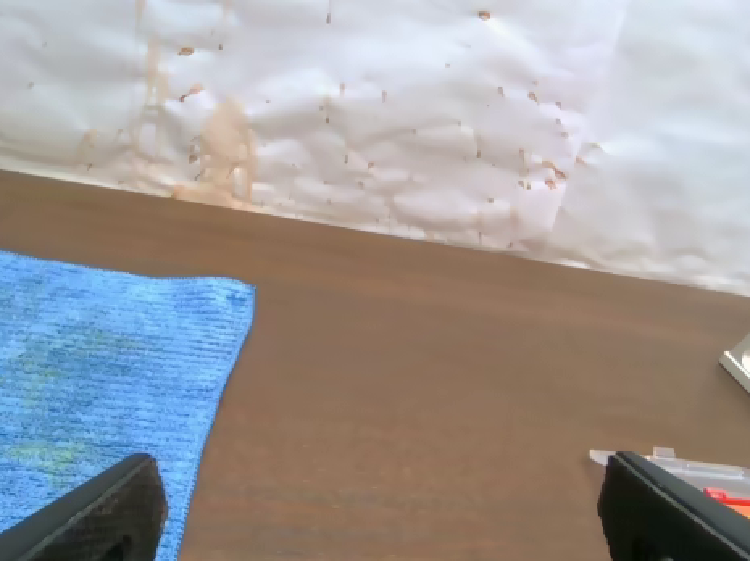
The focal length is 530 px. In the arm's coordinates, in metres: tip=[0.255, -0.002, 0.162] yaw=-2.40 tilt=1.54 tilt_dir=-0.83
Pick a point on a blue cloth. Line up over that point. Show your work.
Blue cloth: pixel (49, 365)
Where the gripper would land: below the image
Offset right in the image ~ -0.188 m
Offset up in the image ~ 0.187 m
Image right, in the arm's axes = (cos(yaw), sin(yaw)) = (cos(-2.40), sin(-2.40)) = (-0.737, -0.675)
Image up, in the arm's axes = (-sin(yaw), cos(yaw)) = (0.675, -0.737)
Move = offset right * image right + offset up * image up = -0.188 * (-0.737, -0.675) + 0.187 * (0.675, -0.737) = (0.265, -0.011) m
Goal = tip + move = (0.255, -0.002) + (0.265, -0.011) = (0.520, -0.013) m
Length of the move = sqrt(0.265**2 + (-0.011)**2) = 0.265 m
Lined up before the move (within 0.02 m)? 0.265 >= 0.02, so no
